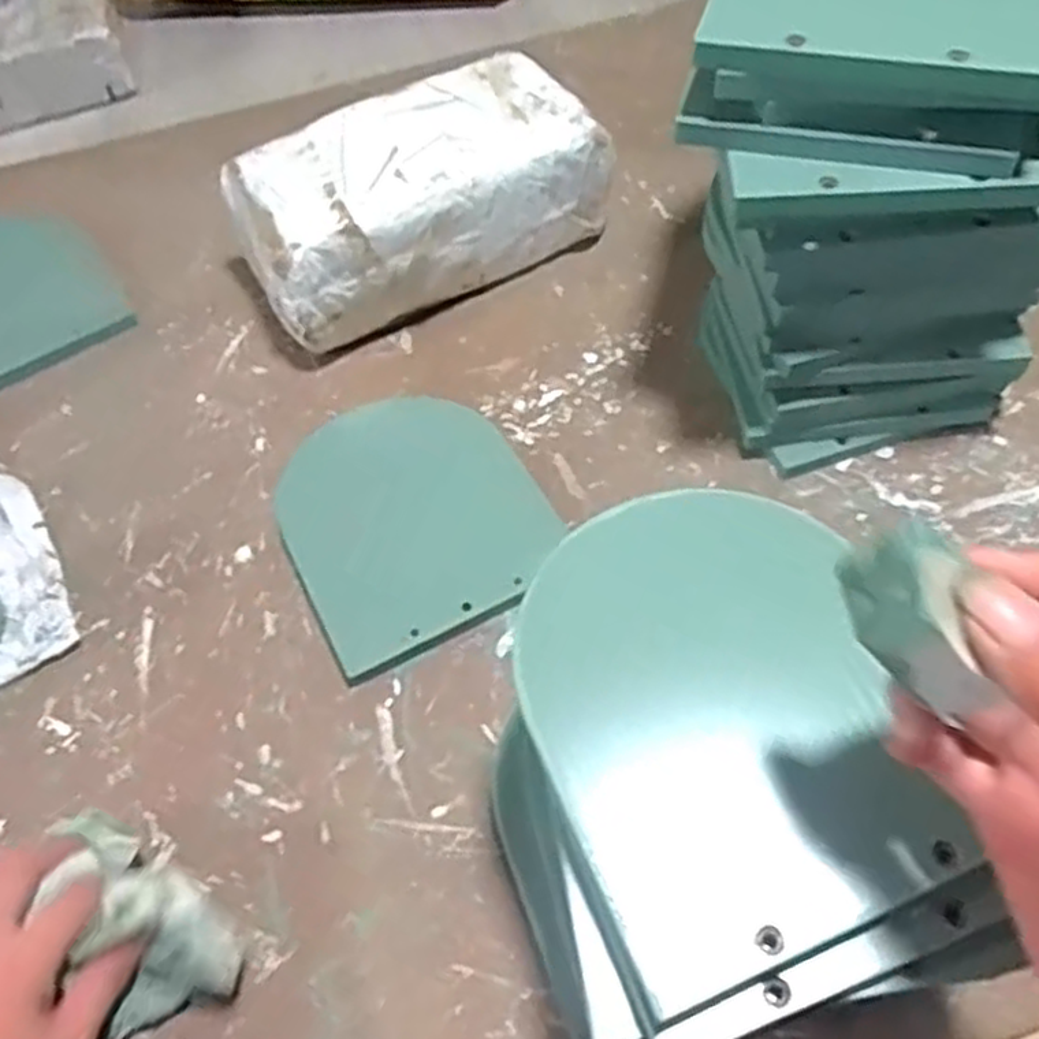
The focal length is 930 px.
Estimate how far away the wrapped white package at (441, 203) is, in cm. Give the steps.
Edge pixels: (252, 273), (603, 126)
True span ≈ 26.3 cm
Span in the image = √((603 − 252)² + (273 − 126)²) = 381 px
Distance from the camera = focal length × true span ÷ span in the image = 930 × 26.3 ÷ 381 = 64.2 cm
